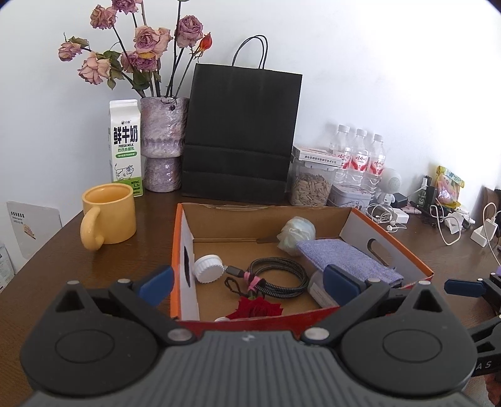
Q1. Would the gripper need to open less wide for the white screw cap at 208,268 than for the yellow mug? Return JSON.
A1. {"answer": "yes"}

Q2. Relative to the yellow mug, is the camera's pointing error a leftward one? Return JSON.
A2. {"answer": "no"}

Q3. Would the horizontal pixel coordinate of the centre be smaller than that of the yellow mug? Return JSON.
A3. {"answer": "no"}

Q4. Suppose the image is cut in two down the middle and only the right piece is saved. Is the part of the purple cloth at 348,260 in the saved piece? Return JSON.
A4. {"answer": "yes"}

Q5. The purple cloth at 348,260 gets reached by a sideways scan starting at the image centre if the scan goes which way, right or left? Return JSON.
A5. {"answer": "right"}

